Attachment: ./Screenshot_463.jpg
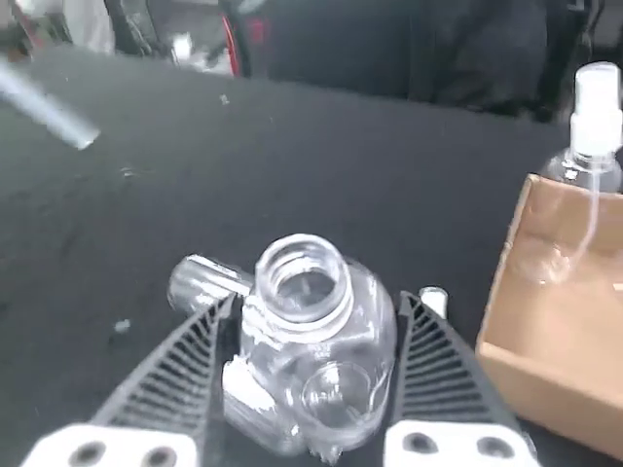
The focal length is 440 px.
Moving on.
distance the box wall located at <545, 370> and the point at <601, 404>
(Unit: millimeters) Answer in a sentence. Between the box wall located at <545, 370> and the point at <601, 404>, the distance is 29 millimeters.
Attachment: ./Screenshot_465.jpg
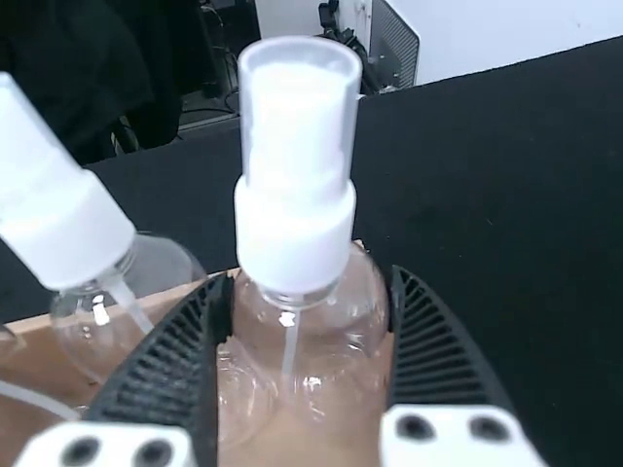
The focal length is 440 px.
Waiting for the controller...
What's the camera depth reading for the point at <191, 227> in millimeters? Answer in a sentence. The range from the camera to the point at <191, 227> is 255 millimeters.
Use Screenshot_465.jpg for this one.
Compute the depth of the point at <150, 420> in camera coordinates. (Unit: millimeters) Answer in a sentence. From the lens, the point at <150, 420> is about 83 millimeters away.
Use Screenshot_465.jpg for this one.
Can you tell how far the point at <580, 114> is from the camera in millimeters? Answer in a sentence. From the lens, the point at <580, 114> is about 273 millimeters away.
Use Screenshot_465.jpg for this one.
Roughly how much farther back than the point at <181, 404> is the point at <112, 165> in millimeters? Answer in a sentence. With the point at <181, 404> set to zero depth, the point at <112, 165> sits at 204 millimeters.
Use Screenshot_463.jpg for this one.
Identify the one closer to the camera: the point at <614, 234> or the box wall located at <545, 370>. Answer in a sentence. Of the box wall located at <545, 370> and the point at <614, 234>, the one nearer the lens is the box wall located at <545, 370>.
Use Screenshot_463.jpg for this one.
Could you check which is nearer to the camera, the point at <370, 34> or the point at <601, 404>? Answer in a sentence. Depth-wise, of the point at <370, 34> and the point at <601, 404>, the nearer is the point at <601, 404>.
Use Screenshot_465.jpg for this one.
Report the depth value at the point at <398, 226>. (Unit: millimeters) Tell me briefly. The point at <398, 226> is at a depth of 238 millimeters.
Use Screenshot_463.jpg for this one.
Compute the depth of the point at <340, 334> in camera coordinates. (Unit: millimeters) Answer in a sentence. The point at <340, 334> appears at a camera distance of 112 millimeters.
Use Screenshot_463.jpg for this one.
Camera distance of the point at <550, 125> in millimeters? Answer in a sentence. The camera is separated from the point at <550, 125> by 396 millimeters.
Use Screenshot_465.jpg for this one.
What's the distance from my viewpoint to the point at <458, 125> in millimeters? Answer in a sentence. The point at <458, 125> lies at roughly 280 millimeters from the camera.
